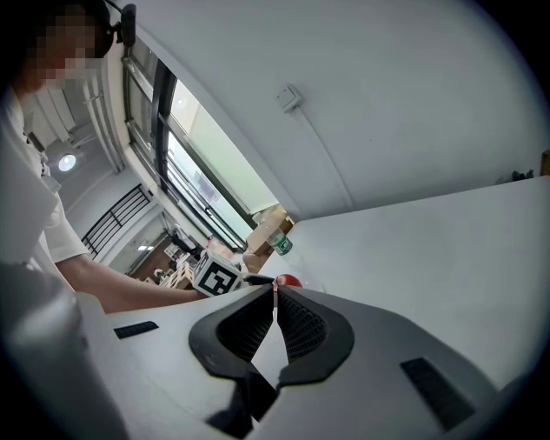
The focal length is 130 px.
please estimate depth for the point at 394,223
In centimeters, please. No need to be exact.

The point at 394,223 sits about 30 cm away.

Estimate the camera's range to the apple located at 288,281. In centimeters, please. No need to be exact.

Roughly 30 cm.

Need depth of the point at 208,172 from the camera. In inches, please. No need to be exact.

Maybe 54 in.

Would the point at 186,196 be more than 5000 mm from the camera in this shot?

no

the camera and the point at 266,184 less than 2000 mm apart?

yes

